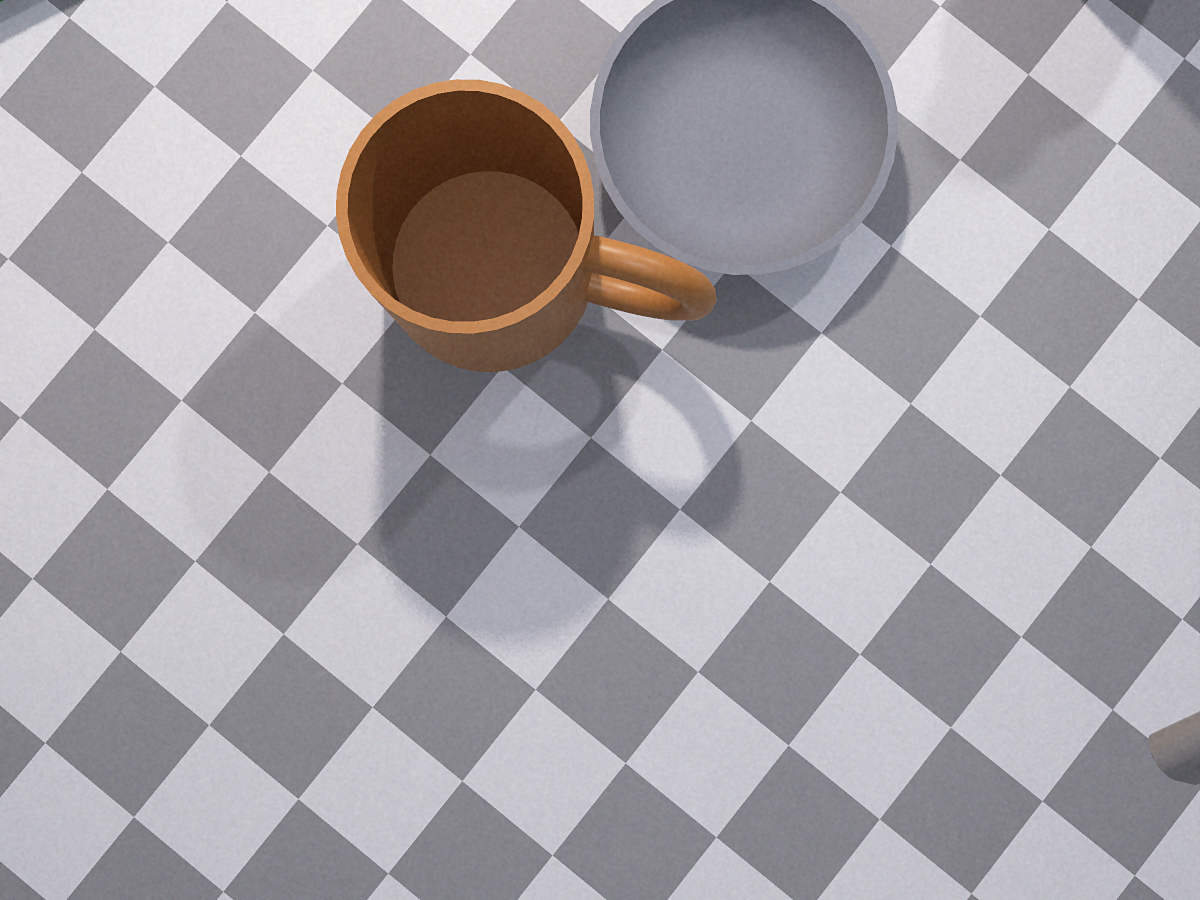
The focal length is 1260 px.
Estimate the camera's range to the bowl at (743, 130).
From where the picture was taken, the bowl at (743, 130) is about 0.395 metres away.
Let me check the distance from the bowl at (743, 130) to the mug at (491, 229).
From the bowl at (743, 130) to the mug at (491, 229) it is 0.085 metres.
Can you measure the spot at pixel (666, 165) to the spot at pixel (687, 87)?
The distance of the spot at pixel (666, 165) from the spot at pixel (687, 87) is about 0.026 metres.
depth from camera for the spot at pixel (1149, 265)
The spot at pixel (1149, 265) is at a depth of 0.397 metres.
